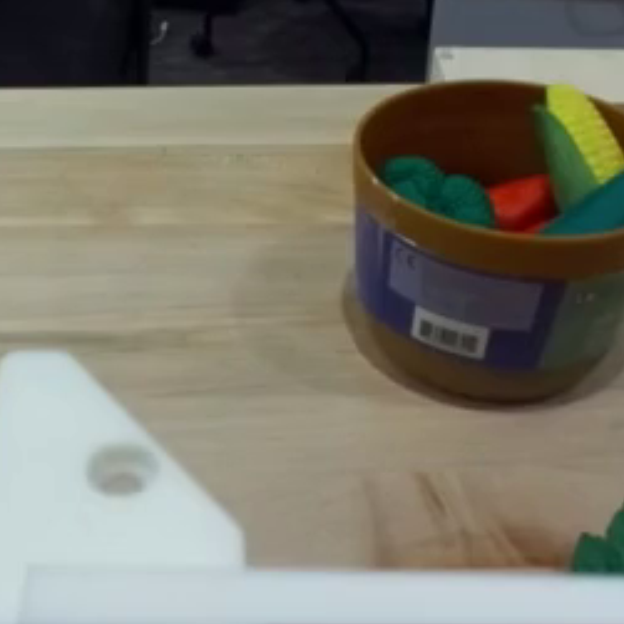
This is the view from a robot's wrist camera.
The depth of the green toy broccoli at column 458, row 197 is 398 millimeters.
